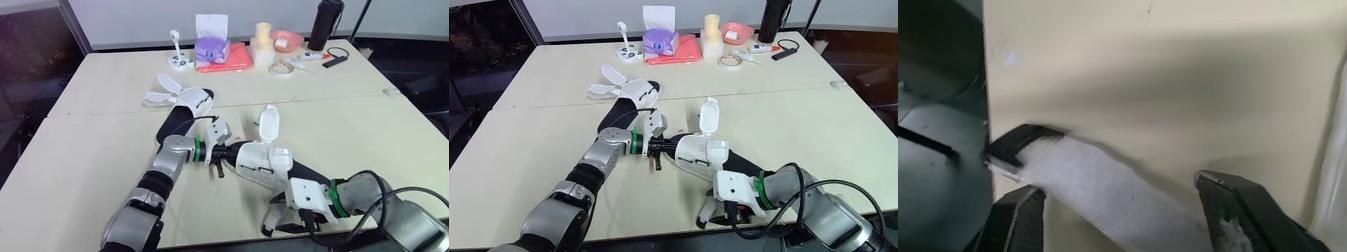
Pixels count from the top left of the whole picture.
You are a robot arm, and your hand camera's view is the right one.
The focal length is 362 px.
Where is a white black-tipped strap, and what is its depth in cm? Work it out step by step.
Location: (1110, 204)
Opposite edges: (1102, 232), (1140, 170)
Span in pixels = sqrt((1140 - 1102)^2 + (232 - 170)^2) = 73 px
Actual span: about 2.2 cm
Distance from the camera = focal length * actual span / span in pixels = 362 * 2.2 / 73 = 10.9 cm
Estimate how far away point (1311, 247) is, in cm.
6.5
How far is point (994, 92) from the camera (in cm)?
12.0
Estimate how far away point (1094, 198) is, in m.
0.105
